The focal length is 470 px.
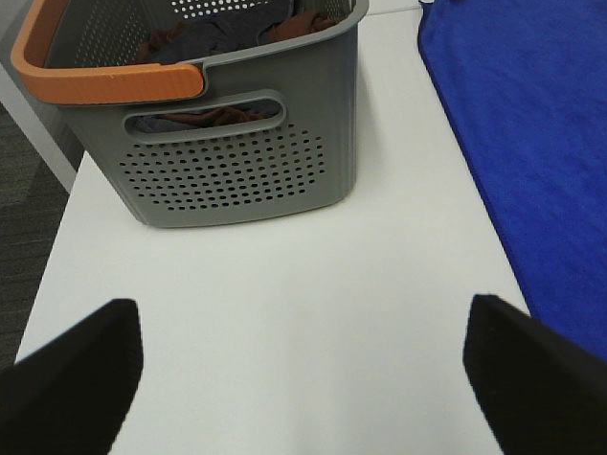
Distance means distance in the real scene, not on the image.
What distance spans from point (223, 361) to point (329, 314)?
93mm

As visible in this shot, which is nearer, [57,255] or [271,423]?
[271,423]

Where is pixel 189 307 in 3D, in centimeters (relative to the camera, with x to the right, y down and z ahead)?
(-9.9, 6.9, 41.5)

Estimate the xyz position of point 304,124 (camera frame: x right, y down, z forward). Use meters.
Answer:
(0.001, -0.081, 0.366)

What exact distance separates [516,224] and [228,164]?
0.861ft

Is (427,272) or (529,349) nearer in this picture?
(529,349)

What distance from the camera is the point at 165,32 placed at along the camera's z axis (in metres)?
0.60

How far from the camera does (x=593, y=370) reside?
0.08 meters

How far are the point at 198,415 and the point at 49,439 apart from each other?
299 mm

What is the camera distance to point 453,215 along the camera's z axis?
444mm

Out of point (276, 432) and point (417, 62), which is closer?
point (276, 432)

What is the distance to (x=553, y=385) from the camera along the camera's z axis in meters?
0.09

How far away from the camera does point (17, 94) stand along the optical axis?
509mm

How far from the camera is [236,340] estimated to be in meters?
0.39

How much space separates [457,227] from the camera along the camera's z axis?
17.14 inches

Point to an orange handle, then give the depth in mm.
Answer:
(103, 83), 309 mm

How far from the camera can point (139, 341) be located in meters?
0.12

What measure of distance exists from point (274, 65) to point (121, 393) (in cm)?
25.4

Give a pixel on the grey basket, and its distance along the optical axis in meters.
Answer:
(237, 160), 0.385 meters
